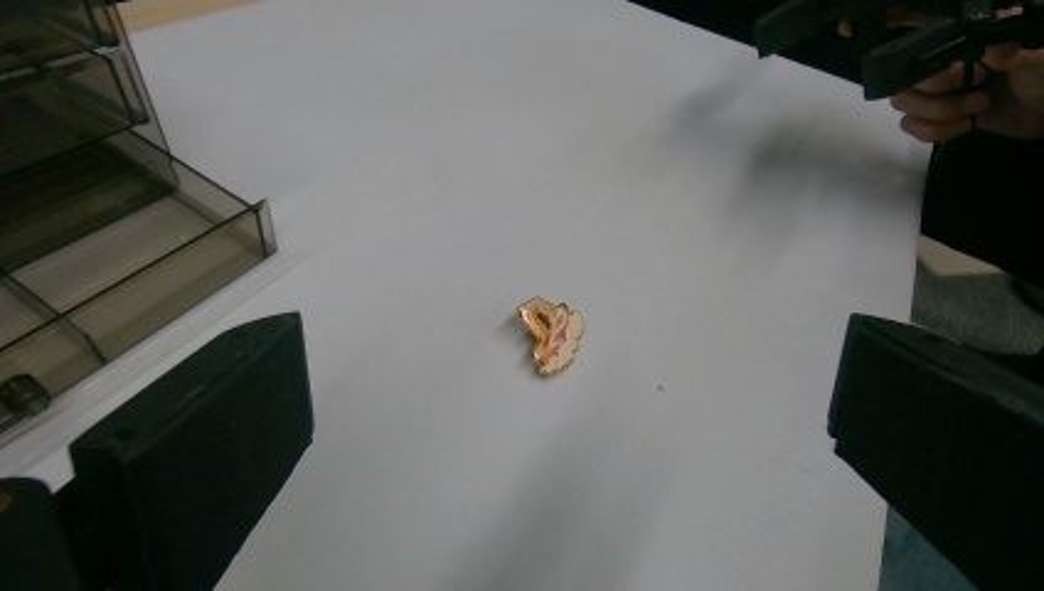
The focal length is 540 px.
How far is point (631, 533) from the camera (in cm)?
18.4
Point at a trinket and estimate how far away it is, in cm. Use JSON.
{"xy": [552, 336], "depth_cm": 22.7}
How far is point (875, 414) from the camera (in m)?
0.08
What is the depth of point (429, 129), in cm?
33.7
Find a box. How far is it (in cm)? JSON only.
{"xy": [112, 232], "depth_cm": 23.8}
